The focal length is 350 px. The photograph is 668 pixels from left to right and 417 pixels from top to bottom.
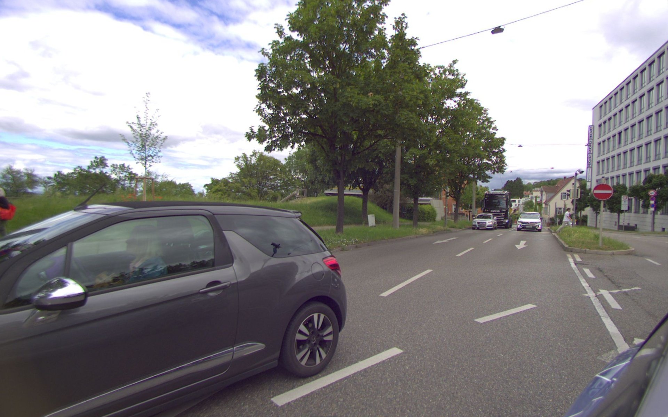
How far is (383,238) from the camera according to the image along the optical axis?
49.4 ft

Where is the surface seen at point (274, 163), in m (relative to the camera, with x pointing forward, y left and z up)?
(77.34, 12.34, 8.96)

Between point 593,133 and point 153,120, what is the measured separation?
80.8m

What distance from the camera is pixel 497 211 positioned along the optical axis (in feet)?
114

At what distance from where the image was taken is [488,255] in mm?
10814

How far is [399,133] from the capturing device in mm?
13212

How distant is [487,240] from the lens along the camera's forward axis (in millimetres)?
16073

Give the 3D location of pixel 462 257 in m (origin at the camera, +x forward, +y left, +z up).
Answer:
(10.28, -3.96, -1.51)

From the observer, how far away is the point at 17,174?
148 ft

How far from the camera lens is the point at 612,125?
60.3 m

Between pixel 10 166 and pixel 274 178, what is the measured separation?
4187 cm

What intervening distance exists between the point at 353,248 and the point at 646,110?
184ft

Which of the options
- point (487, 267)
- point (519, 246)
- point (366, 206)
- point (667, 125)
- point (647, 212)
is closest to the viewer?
point (487, 267)

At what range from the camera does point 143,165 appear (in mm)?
14027

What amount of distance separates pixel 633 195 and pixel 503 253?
1951 inches

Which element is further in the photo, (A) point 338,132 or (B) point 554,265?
(A) point 338,132

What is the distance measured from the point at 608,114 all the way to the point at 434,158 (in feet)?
205

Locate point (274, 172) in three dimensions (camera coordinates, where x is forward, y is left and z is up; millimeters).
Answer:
(74890, 11932, 6607)

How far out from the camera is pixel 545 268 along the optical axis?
855 centimetres

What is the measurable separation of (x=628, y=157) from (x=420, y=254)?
60976 millimetres

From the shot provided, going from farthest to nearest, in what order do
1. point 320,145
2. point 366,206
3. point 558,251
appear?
point 366,206, point 320,145, point 558,251

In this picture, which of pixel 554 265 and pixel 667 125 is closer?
pixel 554 265

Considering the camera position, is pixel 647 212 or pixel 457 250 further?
pixel 647 212
